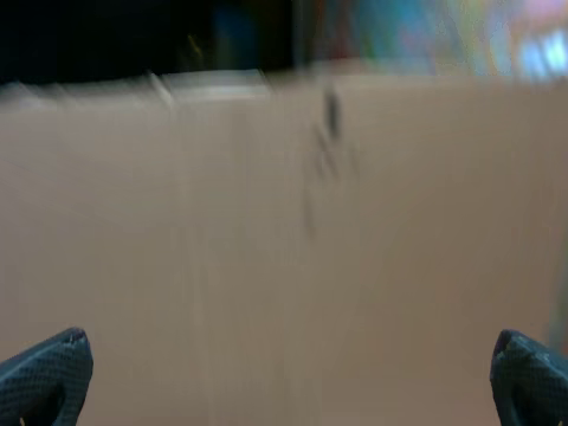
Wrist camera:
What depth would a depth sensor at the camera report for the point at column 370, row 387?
75.8 cm.
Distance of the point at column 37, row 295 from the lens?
50.5 cm.
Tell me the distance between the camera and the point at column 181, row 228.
54.4 cm.
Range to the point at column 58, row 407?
8.2 cm.
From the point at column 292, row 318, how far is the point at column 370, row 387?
25.3 cm.
